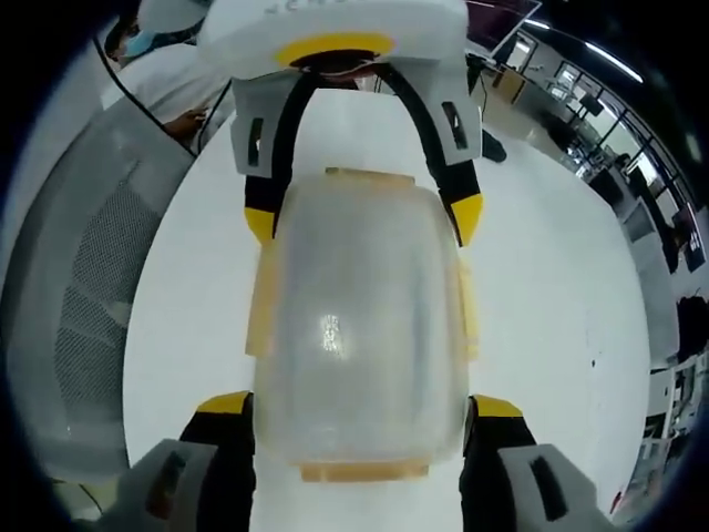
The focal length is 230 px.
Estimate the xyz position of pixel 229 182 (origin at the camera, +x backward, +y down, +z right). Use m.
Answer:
(-0.223, -0.117, -0.145)

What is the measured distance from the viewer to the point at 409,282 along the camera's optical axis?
0.550ft

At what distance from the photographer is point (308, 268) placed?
6.55 inches

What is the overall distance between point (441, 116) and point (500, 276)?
0.189m

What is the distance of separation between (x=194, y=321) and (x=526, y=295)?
1.102 ft

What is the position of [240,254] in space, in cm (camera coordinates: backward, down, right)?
(-19.3, -2.7, -10.4)

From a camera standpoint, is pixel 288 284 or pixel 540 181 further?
pixel 540 181

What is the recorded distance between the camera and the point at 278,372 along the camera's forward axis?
0.486ft

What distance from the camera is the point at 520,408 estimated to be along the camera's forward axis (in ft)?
0.544

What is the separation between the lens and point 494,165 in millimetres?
296

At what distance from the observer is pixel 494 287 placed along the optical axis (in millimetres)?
209

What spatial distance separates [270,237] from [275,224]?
12 mm

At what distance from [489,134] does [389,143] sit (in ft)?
0.621

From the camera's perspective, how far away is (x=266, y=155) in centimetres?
10.7

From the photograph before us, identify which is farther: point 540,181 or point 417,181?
point 540,181

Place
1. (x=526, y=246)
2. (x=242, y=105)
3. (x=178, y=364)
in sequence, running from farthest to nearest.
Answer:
(x=526, y=246) → (x=178, y=364) → (x=242, y=105)

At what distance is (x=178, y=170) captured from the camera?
219mm

